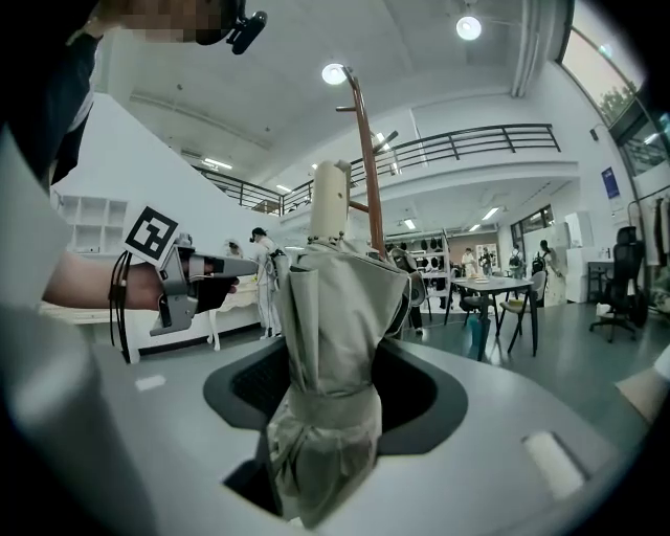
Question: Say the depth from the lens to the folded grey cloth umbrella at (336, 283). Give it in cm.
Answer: Somewhere near 7.9 cm.

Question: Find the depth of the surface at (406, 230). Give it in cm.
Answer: 461.0 cm.

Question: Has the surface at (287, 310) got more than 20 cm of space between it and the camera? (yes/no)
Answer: No

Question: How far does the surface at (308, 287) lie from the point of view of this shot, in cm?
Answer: I'd say 7.4 cm.

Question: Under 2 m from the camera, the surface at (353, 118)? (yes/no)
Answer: No

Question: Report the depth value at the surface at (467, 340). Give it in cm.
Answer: The depth is 141.9 cm.

